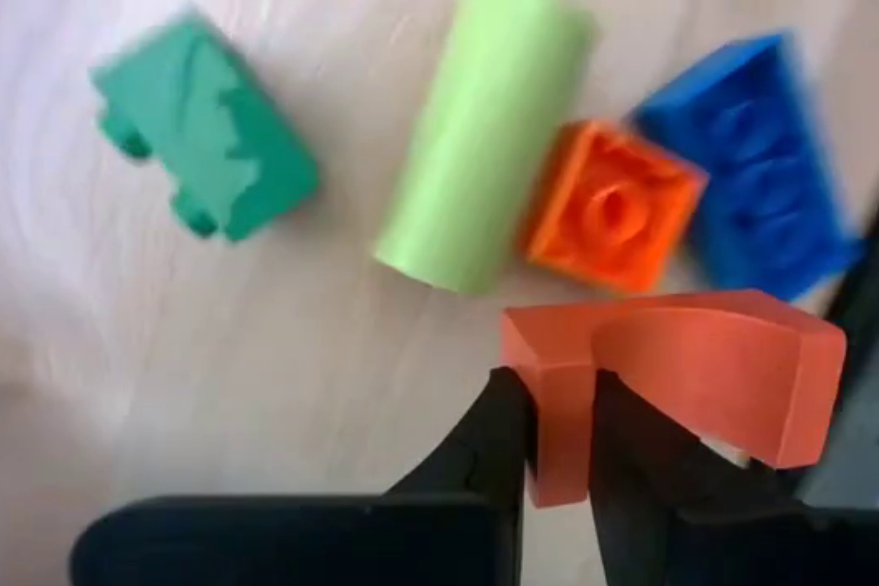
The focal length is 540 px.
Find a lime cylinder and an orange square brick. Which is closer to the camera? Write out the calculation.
Lime cylinder: pixel (519, 40), depth ≈ 10.0 cm
Orange square brick: pixel (622, 190), depth ≈ 12.0 cm
Depths: 10.0 < 12.0
Closer to the camera: lime cylinder
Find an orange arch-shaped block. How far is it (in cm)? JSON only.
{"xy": [728, 357], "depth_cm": 11.6}
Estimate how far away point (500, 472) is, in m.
0.065
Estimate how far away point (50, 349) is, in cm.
11.7
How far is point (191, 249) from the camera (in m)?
0.120
